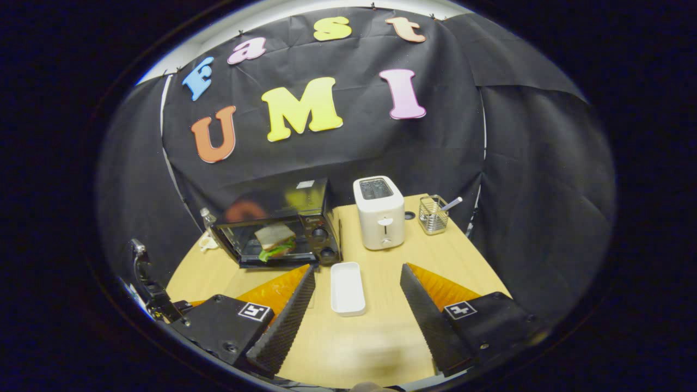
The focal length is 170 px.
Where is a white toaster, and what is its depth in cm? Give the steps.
Pixel: (378, 196)
Opposite edges: (359, 216), (403, 207)
Apparent size = √((403 - 359)² + (216 - 207)²) = 45 px
Real size ≈ 11.7 cm
Depth = focal length · real size / apparent size = 170 · 11.7 / 45 = 44.2 cm
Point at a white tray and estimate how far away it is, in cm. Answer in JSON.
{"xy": [347, 283], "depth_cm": 37.8}
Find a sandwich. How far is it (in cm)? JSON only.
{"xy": [274, 236], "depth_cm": 46.1}
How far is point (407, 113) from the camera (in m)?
0.662
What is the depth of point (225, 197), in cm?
83.0
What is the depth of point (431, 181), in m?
0.809
